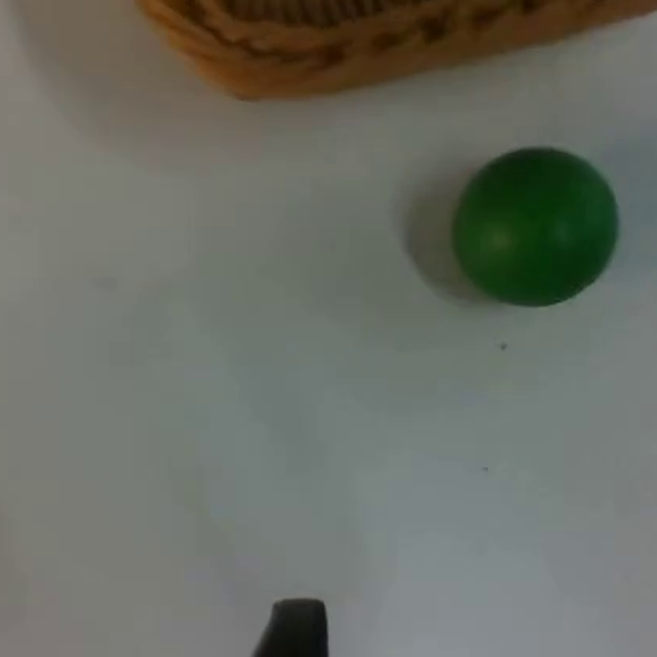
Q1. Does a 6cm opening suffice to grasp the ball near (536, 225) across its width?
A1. yes

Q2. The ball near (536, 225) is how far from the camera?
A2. Roughly 24.7cm from the viewpoint.

